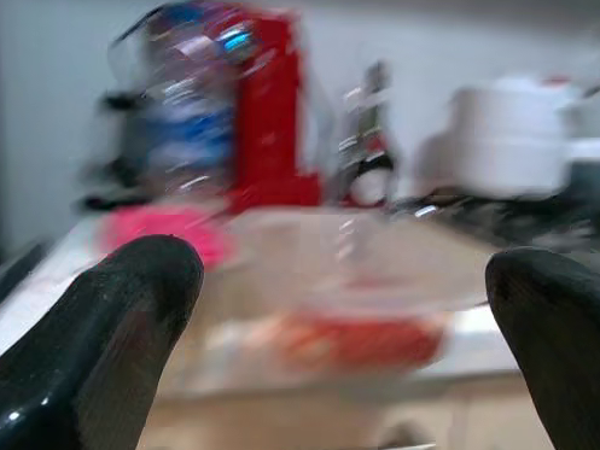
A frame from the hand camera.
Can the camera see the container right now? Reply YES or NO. YES
